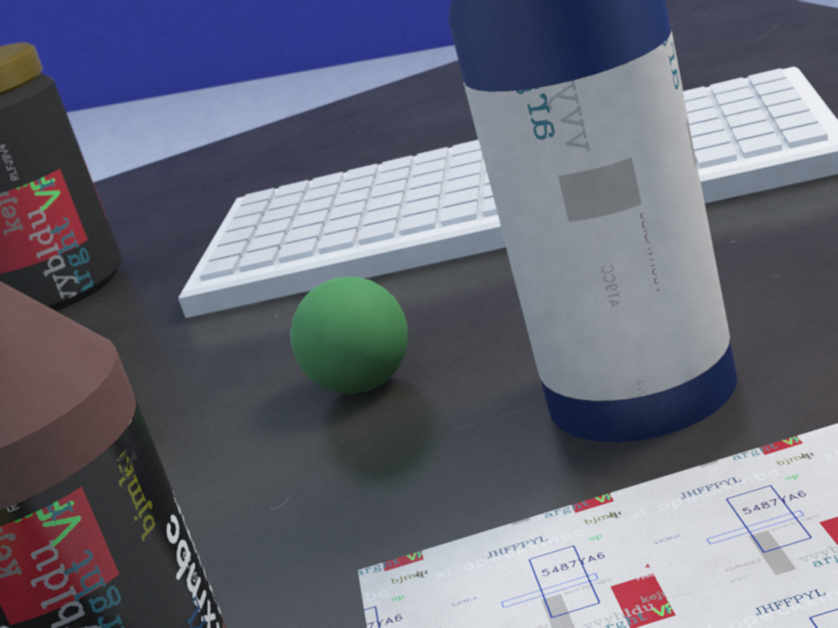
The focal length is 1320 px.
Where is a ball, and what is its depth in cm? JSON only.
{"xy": [349, 335], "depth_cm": 45.9}
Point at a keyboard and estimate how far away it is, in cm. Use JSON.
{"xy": [457, 204], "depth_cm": 59.7}
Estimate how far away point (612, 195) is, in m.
0.37
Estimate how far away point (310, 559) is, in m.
0.39
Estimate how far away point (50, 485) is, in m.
0.29
